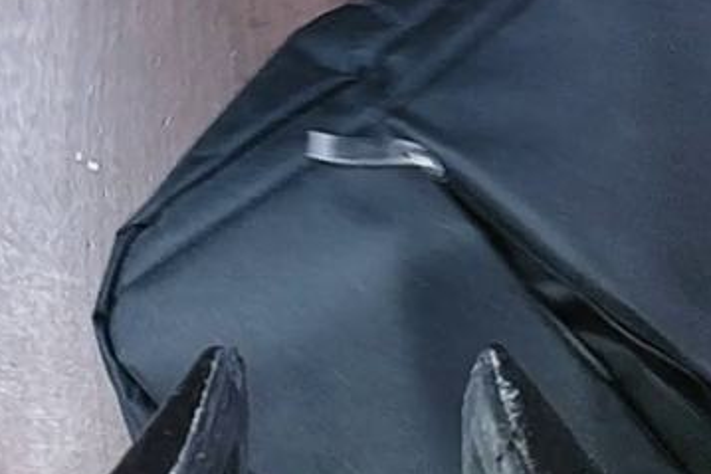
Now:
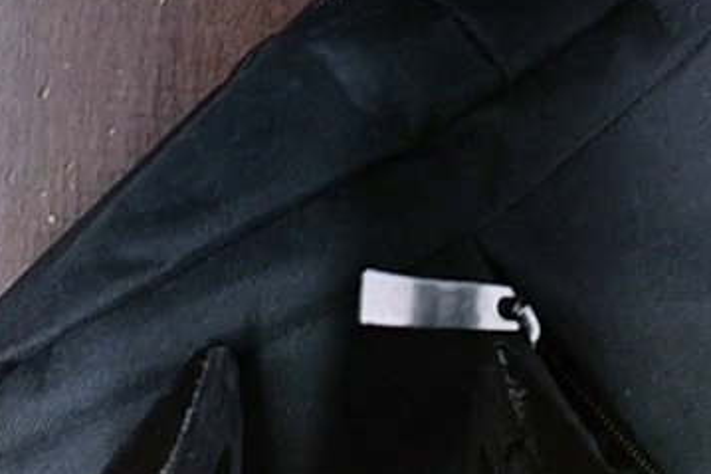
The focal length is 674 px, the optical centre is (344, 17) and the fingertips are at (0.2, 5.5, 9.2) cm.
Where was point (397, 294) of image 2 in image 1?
[330, 144]
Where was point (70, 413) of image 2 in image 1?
[174, 243]
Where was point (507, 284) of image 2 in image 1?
[408, 140]
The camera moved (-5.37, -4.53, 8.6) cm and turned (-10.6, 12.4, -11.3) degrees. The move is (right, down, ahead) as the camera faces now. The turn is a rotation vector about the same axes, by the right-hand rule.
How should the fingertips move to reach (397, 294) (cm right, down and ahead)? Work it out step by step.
In image 1: (330, 144)
Lens distortion: large, but it mostly cancels out here
Corrected for the turn = (330, 144) rotated by (10.6, -12.4, 11.3) degrees = (170, 0)
Disparity in y = 0 - 294 = -294 px
Pixels from centre = 0 - 17 = -17 px
Depth = (focal length * move down - pixels from centre * move ahead) / disparity = (674 * (-4.53) - (-17) * 8.6) / (-294) = (-3053.22 - (-146.2)) / (-294) = -2907.02 / (-294) = 9.9 cm
Right of the camera: about 0.8 cm
Down from the camera: about 4.3 cm
From the fingertips = (right, down, depth) - fingertips = (0.8, 4.3, 9.9) - (0.2, 5.5, 9.2) = (0.6, -1.2, 0.7) cm
Between the fingers? maybe
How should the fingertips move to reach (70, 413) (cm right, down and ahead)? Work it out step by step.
In image 1: (174, 243)
Lens distortion: too large to triangulate
Estimated depth: about 8.6 cm
Right of the camera: about -4.3 cm
Down from the camera: about 6.1 cm
From the fingertips = (right, down, depth) - fingertips = (-4.3, 6.1, 8.6) - (0.2, 5.5, 9.2) = (-4.5, 0.6, -0.6) cm
Between the fingers? maybe
